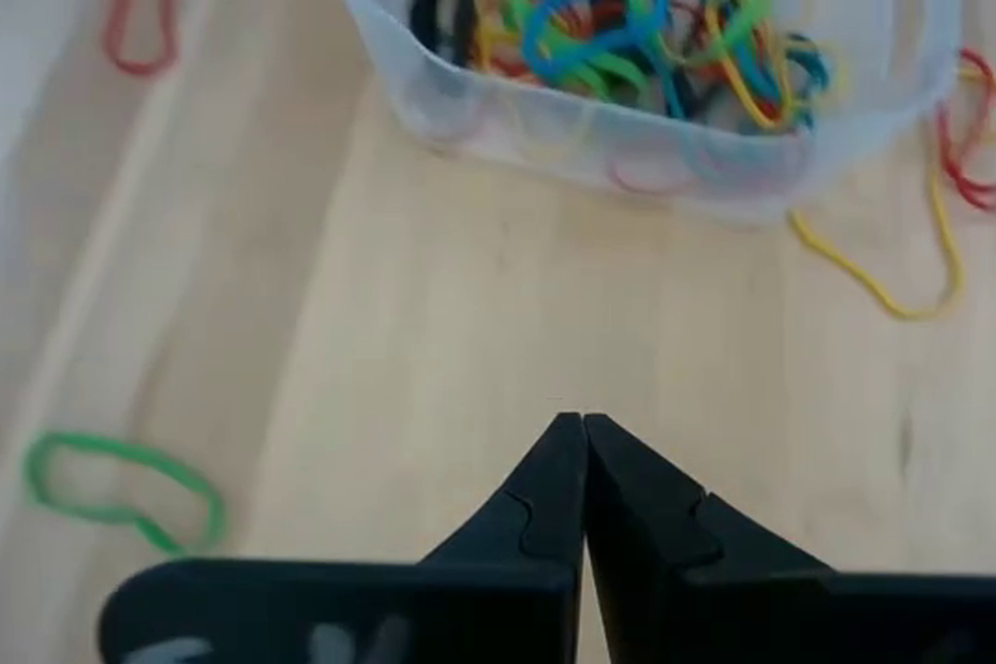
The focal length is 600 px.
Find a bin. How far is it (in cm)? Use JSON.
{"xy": [465, 93], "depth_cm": 21.6}
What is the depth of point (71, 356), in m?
0.227
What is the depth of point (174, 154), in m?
0.254
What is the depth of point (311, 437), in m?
0.220
